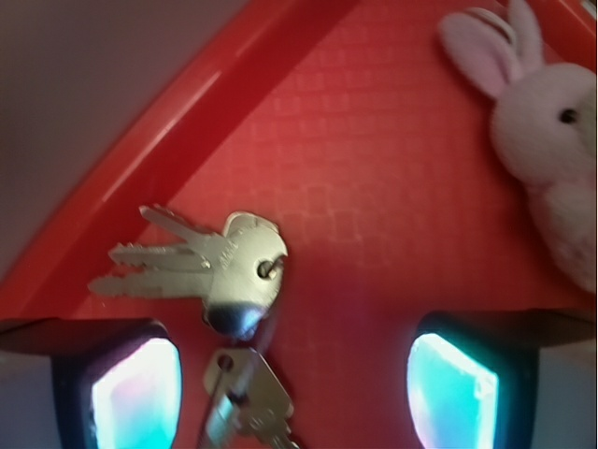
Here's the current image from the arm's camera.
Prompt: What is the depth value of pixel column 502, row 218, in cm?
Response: ~9.5 centimetres

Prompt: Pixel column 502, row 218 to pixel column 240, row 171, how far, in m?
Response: ~0.086 metres

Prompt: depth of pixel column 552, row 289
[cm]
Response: ~9.2 centimetres

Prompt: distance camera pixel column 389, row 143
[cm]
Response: ~9.9 centimetres

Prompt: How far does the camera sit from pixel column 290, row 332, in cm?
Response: ~9.6 centimetres

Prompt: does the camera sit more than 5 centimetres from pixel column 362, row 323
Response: yes

